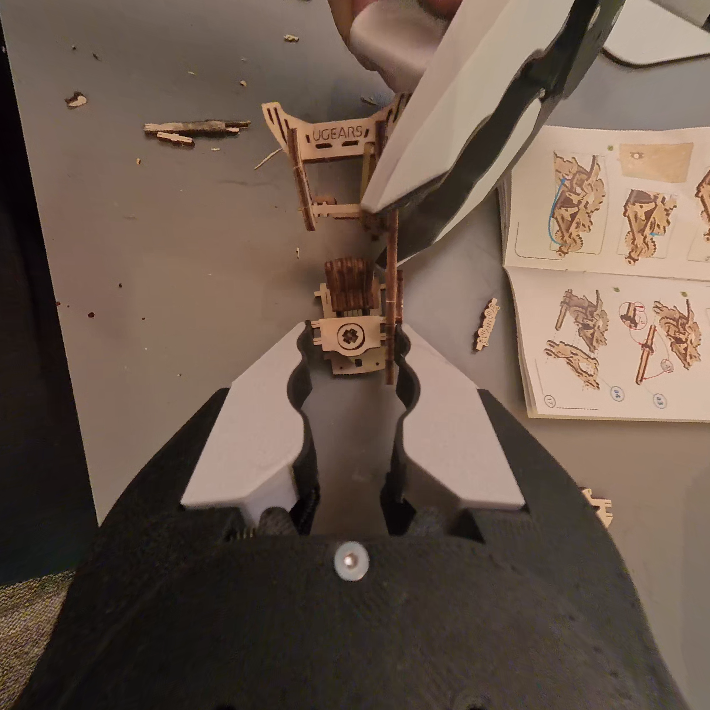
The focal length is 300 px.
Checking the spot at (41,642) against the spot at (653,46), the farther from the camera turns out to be the spot at (41,642).
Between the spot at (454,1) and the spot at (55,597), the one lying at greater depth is the spot at (55,597).
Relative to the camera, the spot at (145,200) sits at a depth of 16.0 centimeters.
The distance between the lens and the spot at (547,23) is 8.8 centimeters.
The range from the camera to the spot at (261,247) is 16.2 centimeters.
